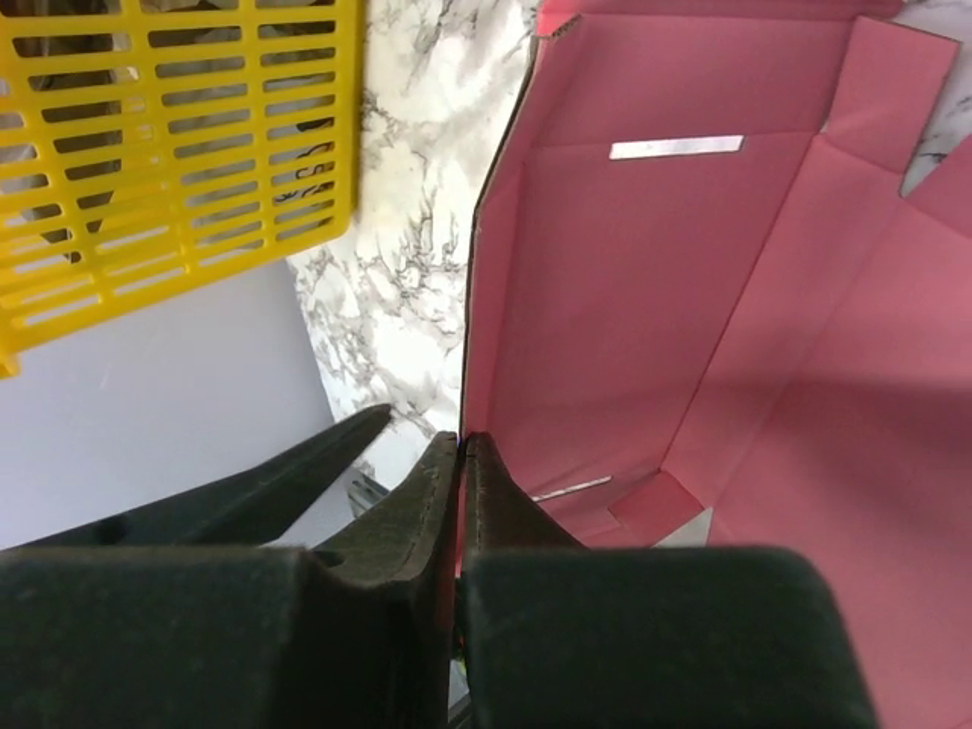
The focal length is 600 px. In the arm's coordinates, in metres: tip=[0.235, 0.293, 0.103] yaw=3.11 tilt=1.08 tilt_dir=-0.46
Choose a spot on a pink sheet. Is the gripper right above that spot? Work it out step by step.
Pink sheet: at (731, 333)
Where the gripper would land: (643, 384)
Error right in the picture ≈ 0.008 m
Error up in the picture ≈ 0.013 m
Picture right, in the arm's axes = (cos(yaw), sin(yaw)) = (cos(3.11), sin(3.11)) = (-1.000, 0.032)
Picture up, in the arm's axes = (-sin(yaw), cos(yaw)) = (-0.032, -1.000)
Move = error right × picture right + error up × picture up = 0.008 × (-1.000, 0.032) + 0.013 × (-0.032, -1.000) = (-0.008, -0.013) m
Target = tip + move = (0.235, 0.293) + (-0.008, -0.013) = (0.227, 0.280) m
Length of the move = √((-0.008)² + (-0.013)²) = 0.015 m
Lined up (within 0.02 m)? 0.015 < 0.02, so yes
